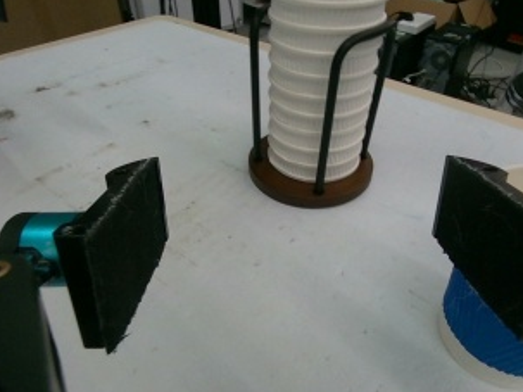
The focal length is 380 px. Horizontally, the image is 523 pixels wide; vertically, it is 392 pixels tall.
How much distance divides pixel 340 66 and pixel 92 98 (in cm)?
32.9

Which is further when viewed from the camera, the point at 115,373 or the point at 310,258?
the point at 310,258

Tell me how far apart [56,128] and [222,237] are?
0.240 metres

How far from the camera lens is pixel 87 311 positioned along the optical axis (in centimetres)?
7.4

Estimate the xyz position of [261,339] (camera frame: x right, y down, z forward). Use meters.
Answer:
(0.000, 0.080, 0.208)

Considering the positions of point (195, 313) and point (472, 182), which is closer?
point (472, 182)

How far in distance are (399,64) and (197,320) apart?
1.585 meters

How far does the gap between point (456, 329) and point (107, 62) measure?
1.730ft

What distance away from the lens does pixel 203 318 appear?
219 mm

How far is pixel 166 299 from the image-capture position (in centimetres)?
22.9

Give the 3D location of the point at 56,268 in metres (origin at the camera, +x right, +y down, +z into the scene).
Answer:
(-0.041, 0.015, 0.076)

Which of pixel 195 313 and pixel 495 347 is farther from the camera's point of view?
pixel 195 313

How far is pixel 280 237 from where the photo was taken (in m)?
0.268

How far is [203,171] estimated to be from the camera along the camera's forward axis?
1.077ft

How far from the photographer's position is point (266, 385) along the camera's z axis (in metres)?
0.189

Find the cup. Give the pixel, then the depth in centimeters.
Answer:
(512,351), 16.4 centimeters

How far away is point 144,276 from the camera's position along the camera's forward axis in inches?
3.79

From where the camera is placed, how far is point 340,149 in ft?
0.916
